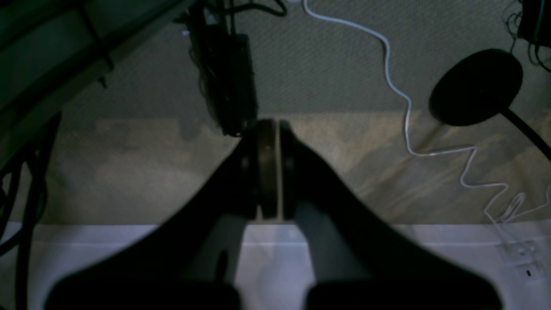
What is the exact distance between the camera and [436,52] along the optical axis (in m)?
0.247

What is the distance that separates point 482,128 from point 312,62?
0.254 m

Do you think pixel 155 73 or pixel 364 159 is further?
pixel 364 159

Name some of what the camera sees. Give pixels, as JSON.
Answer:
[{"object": "white cable", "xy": [407, 127]}]

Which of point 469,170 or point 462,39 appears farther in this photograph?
point 469,170

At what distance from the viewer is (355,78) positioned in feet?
0.865

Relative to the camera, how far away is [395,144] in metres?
0.327

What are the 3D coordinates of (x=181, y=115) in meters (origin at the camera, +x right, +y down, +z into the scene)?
(-0.107, -0.046, 0.268)

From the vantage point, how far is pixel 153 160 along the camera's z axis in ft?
1.025

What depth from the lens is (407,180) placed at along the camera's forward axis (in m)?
0.375

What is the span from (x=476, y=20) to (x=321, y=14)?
0.503ft

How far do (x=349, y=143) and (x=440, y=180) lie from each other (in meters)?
0.175

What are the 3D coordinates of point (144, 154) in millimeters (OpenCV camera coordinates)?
(-170, -1, 305)

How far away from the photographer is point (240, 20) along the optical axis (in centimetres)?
22.2

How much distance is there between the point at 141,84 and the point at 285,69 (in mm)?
150

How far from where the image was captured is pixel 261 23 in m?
0.224

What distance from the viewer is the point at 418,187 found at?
38.7 cm
